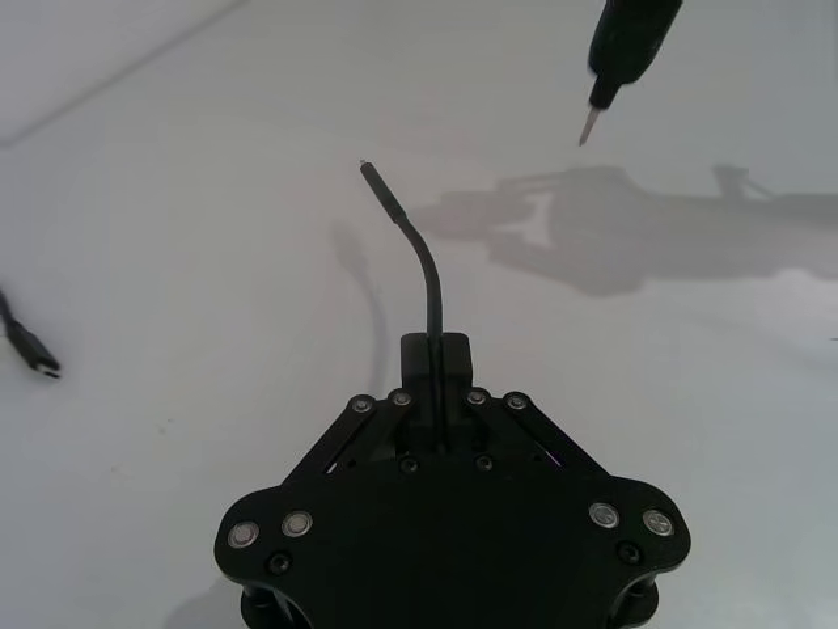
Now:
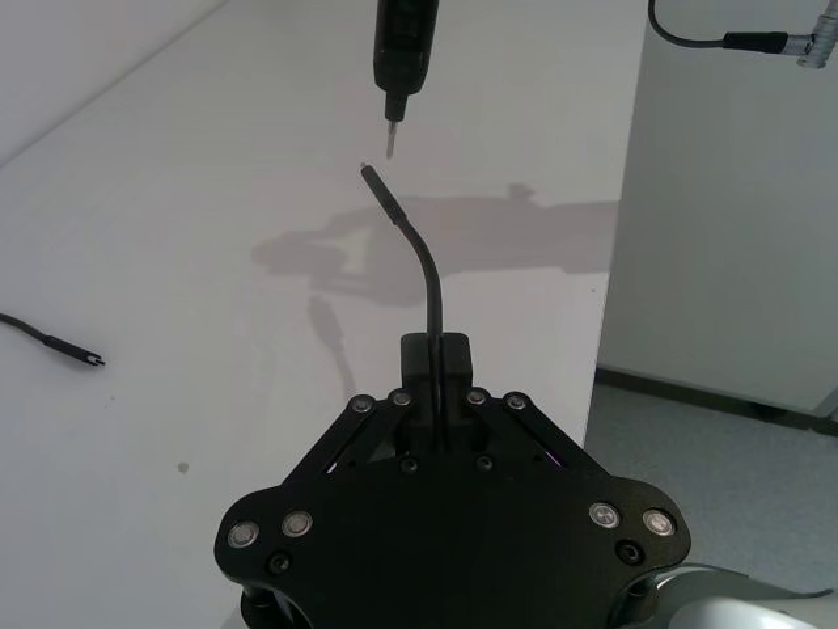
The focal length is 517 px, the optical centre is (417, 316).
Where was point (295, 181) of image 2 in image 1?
[410, 153]
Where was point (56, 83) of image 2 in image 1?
[140, 29]
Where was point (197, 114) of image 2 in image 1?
[291, 72]
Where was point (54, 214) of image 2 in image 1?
[126, 171]
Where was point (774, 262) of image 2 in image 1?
out of view
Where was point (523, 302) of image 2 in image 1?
[729, 331]
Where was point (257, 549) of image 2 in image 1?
on the gripper
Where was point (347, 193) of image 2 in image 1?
[476, 171]
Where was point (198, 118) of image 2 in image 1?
[293, 76]
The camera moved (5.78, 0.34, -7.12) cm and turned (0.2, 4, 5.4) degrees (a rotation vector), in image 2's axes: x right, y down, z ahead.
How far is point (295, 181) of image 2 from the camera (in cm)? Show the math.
In image 1: (410, 153)
Lens distortion: small
Corrected for the turn = (410, 153) rotated by (-0.2, -4, -5.4) degrees = (359, 157)
Disparity in x = 359 - 295 = 64 px
Pixels from centre = 359 - 417 = -58 px
Depth = (focal length * move right - pixels from centre * move ahead) / disparity = (517 * 5.78 - (-58) * (-7.12)) / 64 = (2988.26 - 412.96) / 64 = 2575.3 / 64 = 40.2 cm
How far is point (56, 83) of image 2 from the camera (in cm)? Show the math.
In image 1: (140, 29)
Lens distortion: small
Corrected for the turn = (140, 29) rotated by (-0.2, -4, -5.4) degrees = (65, 49)
Disparity in y = 49 - 83 = -34 px
Pixels from centre = 49 - 316 = -267 px
Depth = (focal length * move down - pixels from centre * move ahead) / disparity = (517 * 0.34 - (-267) * (-7.12)) / (-34) = (175.78 - 1901.04) / (-34) = -1725.26 / (-34) = 50.7 cm
